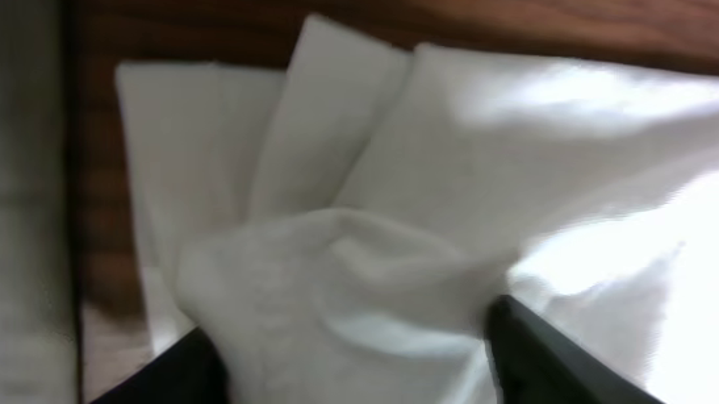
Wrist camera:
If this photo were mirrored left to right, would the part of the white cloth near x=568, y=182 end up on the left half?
yes

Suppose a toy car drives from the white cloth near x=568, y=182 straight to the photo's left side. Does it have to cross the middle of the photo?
yes

